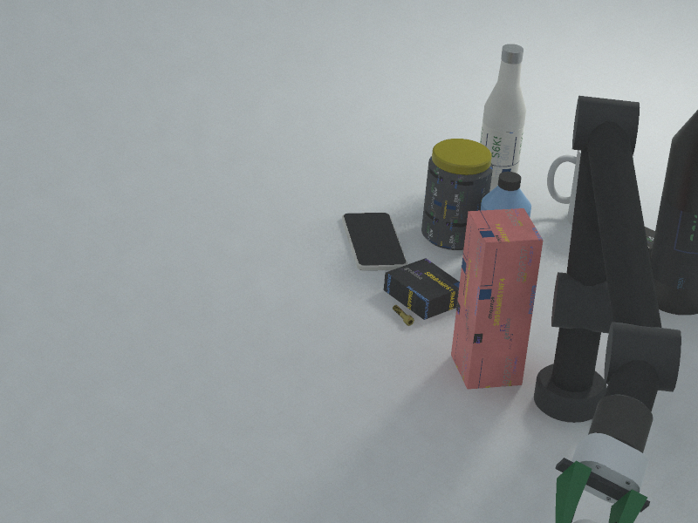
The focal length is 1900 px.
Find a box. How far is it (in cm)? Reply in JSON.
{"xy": [422, 288], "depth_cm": 249.1}
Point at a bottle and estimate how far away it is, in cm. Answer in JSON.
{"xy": [505, 115], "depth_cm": 268.9}
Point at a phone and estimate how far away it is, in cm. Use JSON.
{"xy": [373, 241], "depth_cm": 262.4}
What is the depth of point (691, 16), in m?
3.385
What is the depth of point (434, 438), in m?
2.261
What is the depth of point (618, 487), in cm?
190.1
